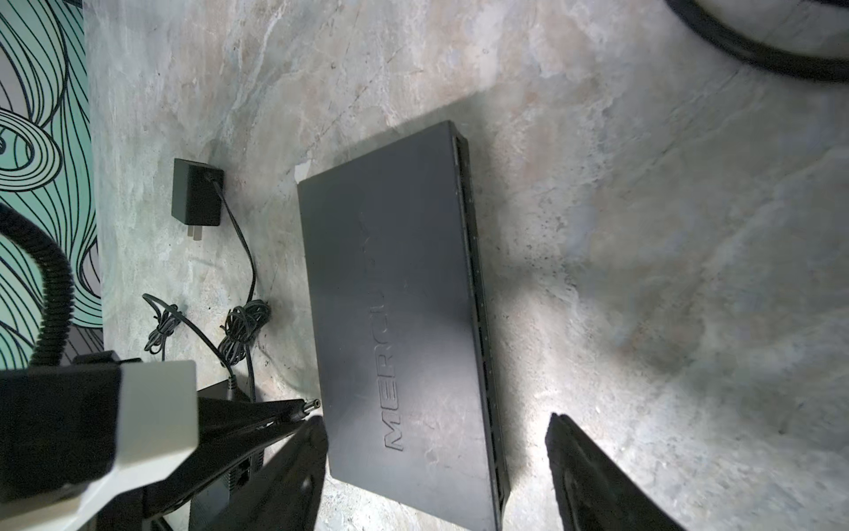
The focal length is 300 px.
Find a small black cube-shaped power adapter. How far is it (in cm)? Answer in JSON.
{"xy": [196, 202], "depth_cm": 25.7}
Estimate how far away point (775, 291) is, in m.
0.093
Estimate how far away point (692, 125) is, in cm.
10.1
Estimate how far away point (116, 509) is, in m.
0.124
